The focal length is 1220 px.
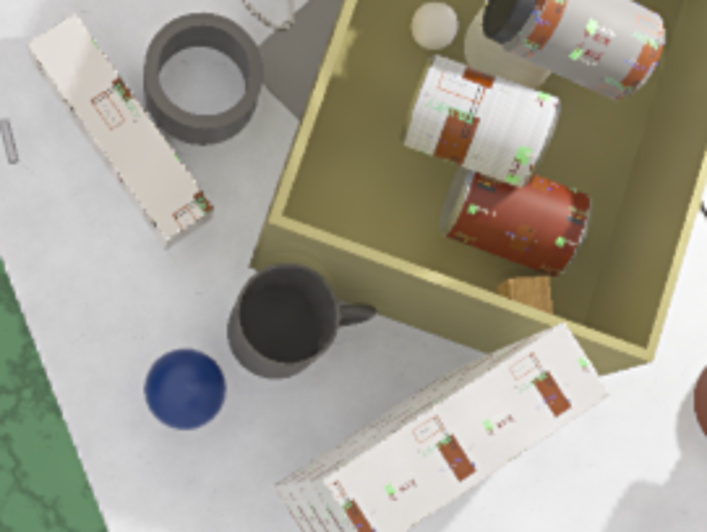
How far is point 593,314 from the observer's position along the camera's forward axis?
41.55 inches

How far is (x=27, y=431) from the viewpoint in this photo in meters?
1.85

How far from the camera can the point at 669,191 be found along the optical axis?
0.98 metres

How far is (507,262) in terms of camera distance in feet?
3.51

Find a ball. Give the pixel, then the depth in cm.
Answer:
(183,389), 93.9 cm

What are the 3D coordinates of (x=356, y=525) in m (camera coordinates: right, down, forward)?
(0.002, 0.156, 0.721)

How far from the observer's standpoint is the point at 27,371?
6.129 feet

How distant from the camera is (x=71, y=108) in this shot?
1.00 meters

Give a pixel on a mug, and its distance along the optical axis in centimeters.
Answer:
(288, 319), 102.7 centimeters

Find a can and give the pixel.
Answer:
[517, 220]

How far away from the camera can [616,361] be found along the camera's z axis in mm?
930

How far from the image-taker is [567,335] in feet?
2.51
